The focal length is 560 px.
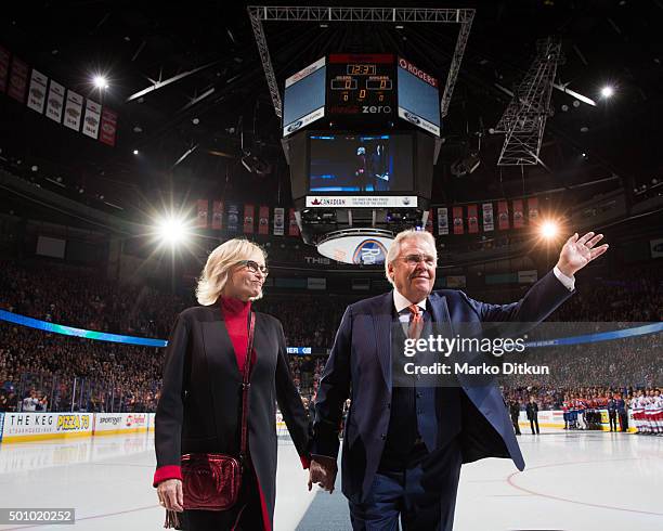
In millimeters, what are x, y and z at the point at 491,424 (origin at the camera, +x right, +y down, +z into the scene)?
(616, 611, 2160)

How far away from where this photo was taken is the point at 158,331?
30172mm

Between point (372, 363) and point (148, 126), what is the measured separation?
20.0 m

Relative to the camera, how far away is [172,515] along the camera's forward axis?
2.22 metres

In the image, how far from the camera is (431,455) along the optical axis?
2.19 metres

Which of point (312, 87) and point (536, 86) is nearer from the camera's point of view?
point (312, 87)

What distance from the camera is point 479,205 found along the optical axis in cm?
2872

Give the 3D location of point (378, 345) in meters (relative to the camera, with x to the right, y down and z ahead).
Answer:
(0.20, 0.34, 2.38)

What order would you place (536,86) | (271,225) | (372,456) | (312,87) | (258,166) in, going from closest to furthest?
(372,456)
(312,87)
(536,86)
(258,166)
(271,225)

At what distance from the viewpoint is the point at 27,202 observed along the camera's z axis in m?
24.9

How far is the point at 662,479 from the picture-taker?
291 inches

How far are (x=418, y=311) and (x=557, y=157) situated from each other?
27495 millimetres

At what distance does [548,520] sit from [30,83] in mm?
17502

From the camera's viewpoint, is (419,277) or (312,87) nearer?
(419,277)

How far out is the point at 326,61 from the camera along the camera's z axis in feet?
37.1

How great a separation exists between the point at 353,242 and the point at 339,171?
7.32 feet

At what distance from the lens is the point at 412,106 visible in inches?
448

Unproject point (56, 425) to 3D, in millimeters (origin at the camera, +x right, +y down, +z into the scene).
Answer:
(-7568, 4403, 15453)

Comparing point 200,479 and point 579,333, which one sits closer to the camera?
point 200,479

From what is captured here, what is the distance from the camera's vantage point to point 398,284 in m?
2.54

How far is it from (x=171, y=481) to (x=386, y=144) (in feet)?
32.6

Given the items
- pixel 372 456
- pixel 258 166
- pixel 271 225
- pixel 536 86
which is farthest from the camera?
pixel 271 225

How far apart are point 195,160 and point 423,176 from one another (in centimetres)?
1869
